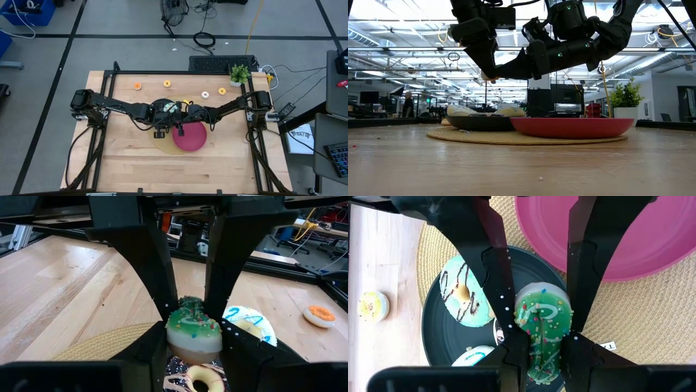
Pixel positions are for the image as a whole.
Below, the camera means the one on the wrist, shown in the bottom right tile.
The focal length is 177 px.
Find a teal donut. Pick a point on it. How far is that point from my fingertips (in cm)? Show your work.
Where the fingertips would meet: at (539, 326), depth ~ 11.0 cm
Teal donut: at (459, 299), depth ~ 20.0 cm
Ahead = object depth - fingertip depth = 20.0 - 11.0 = 9.0 cm
Right of the fingertips ~ -8.2 cm
Down from the fingertips ~ -1.5 cm
Total distance = sqrt(ahead**2 + right**2 + down**2) = sqrt(9.0**2 + (-8.2)**2 + (-1.5)**2) = 12.3 cm
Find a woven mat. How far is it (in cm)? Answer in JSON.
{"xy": [652, 316], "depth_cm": 18.2}
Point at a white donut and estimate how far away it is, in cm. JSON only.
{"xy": [470, 355], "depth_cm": 20.0}
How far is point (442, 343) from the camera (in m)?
0.23
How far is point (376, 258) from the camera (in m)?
0.29
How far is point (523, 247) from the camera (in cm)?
21.9
